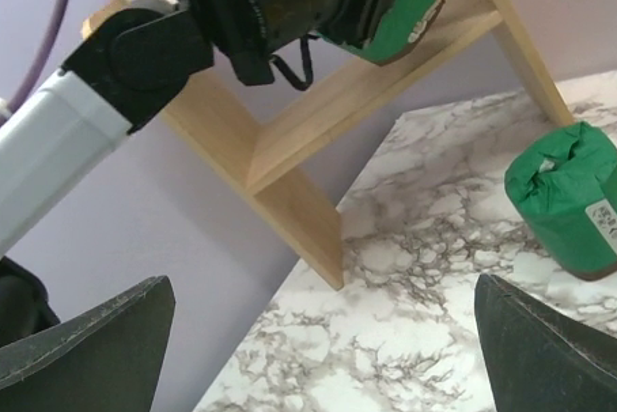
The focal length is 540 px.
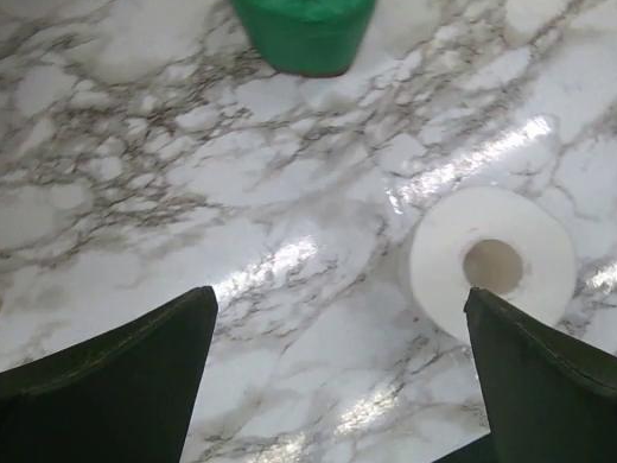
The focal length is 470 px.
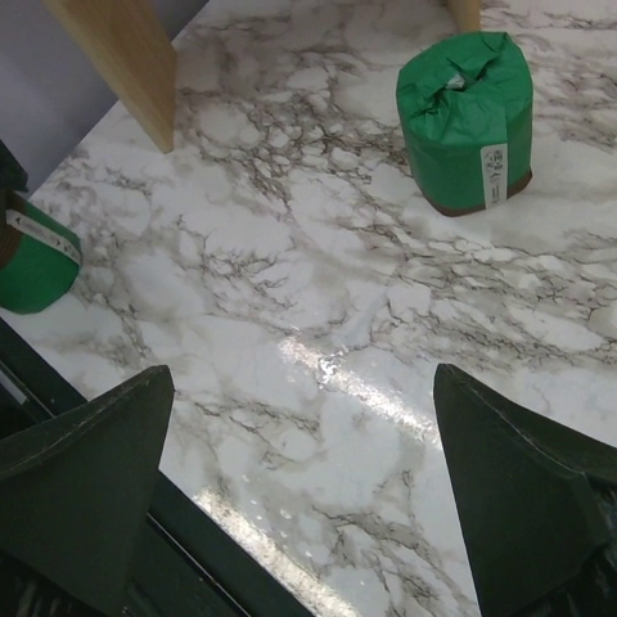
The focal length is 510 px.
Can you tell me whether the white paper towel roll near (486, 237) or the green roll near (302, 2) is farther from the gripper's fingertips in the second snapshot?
the green roll
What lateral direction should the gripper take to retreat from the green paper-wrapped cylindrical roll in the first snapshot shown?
left
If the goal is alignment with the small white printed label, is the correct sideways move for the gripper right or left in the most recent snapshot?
right
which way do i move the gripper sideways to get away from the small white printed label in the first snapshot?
left
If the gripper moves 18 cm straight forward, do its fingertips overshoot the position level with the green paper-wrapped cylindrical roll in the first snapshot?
no
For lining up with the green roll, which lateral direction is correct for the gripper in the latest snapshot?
right
